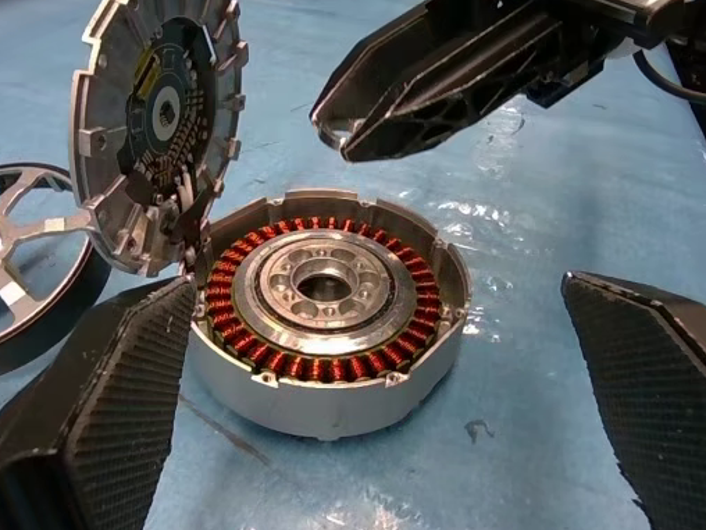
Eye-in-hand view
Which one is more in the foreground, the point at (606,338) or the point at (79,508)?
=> Going with the point at (79,508).
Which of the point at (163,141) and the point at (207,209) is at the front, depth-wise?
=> The point at (163,141) sits closer.
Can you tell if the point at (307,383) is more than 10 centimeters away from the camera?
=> yes
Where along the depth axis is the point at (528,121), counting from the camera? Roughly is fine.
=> 35 centimeters.
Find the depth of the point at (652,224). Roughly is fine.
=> About 27 centimeters.
